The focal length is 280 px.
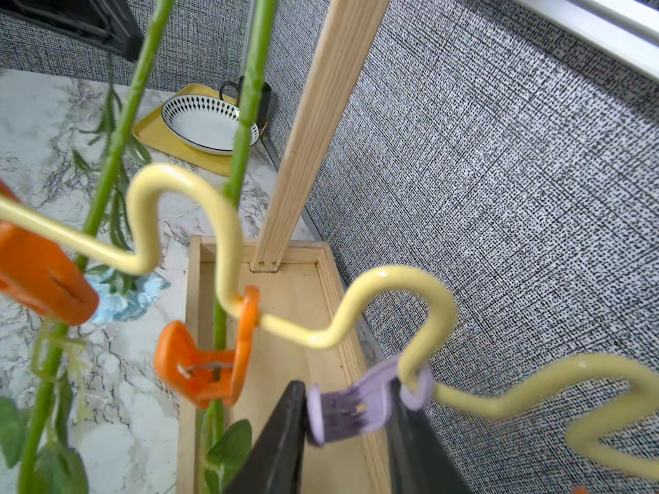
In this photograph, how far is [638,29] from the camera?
0.619 ft

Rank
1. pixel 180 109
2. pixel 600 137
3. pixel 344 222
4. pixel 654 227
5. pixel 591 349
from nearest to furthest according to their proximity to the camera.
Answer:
pixel 654 227 < pixel 600 137 < pixel 591 349 < pixel 344 222 < pixel 180 109

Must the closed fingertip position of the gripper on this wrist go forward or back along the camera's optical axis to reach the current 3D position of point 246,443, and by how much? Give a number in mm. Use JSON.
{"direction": "forward", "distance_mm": 111}

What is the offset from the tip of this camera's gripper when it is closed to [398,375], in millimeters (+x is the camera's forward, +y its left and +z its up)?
(-5, -17, 9)

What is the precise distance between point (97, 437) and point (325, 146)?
38.4 cm

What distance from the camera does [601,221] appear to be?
245mm

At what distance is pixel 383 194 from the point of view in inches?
18.90

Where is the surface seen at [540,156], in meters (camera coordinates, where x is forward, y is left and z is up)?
(0.279, -0.225, 0.090)

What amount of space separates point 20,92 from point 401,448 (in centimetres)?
82.9

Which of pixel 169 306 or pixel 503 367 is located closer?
pixel 503 367

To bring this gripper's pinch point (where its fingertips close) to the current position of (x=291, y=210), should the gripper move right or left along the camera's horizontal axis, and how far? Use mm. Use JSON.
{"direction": "left", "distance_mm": 59}

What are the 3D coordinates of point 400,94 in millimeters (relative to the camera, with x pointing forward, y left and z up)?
(422, -113, 223)

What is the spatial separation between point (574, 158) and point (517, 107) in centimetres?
8.0

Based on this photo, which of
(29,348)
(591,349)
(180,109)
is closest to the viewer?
(591,349)

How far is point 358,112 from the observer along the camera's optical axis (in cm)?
50.4

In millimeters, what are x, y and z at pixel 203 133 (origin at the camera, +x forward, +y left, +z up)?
(666, 296, 250)

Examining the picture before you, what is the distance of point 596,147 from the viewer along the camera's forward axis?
241mm

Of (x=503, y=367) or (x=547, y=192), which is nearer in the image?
(x=547, y=192)

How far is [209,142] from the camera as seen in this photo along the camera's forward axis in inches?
25.81

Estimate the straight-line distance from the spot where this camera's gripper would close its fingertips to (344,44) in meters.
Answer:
0.273

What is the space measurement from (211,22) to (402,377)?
0.879 meters

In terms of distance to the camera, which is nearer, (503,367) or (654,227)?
(654,227)

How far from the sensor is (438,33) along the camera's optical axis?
14.08 inches

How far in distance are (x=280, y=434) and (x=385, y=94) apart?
480 millimetres

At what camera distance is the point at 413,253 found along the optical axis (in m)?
0.442

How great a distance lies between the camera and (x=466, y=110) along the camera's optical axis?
34.1 cm

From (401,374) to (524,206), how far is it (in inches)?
11.71
